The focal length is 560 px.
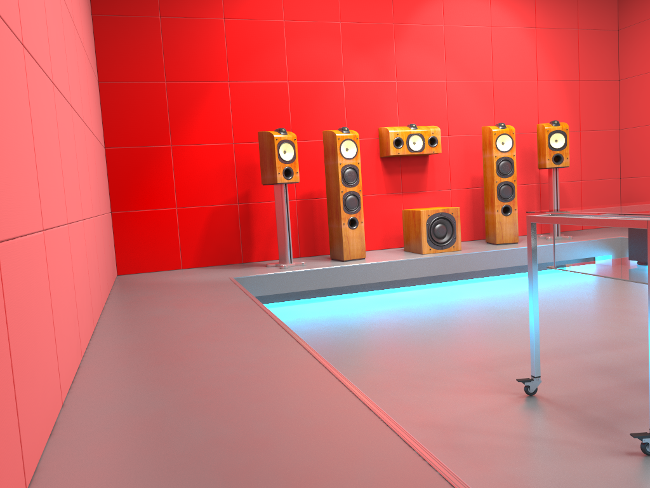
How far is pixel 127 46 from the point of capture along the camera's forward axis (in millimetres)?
4359

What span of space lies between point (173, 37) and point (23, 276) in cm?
366

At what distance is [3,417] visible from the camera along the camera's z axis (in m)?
1.01

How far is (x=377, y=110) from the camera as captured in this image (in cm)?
501

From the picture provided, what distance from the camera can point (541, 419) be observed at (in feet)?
6.25

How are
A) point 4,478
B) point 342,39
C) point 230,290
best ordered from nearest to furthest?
point 4,478 < point 230,290 < point 342,39

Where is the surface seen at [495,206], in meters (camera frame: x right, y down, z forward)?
(1.47, -0.32, 4.86)

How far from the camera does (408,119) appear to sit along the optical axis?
5107mm

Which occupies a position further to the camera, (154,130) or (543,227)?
(543,227)

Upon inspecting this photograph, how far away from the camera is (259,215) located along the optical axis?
4.76 metres

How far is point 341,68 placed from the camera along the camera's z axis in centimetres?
489

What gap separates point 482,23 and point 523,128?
107 cm

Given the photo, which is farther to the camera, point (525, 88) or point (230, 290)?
point (525, 88)

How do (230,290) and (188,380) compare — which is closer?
(188,380)

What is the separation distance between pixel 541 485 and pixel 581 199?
15.9 feet

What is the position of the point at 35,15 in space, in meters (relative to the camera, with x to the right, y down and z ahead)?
(-0.90, -0.71, 1.75)

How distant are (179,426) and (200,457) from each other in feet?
0.67

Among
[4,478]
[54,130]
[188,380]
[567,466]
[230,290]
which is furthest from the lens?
[230,290]

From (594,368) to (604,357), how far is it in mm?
178

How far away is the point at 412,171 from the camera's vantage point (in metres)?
5.16

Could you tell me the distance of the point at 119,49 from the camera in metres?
4.34

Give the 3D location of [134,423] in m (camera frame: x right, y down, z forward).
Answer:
(-0.49, 0.46, 1.44)

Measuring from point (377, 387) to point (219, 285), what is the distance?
162cm
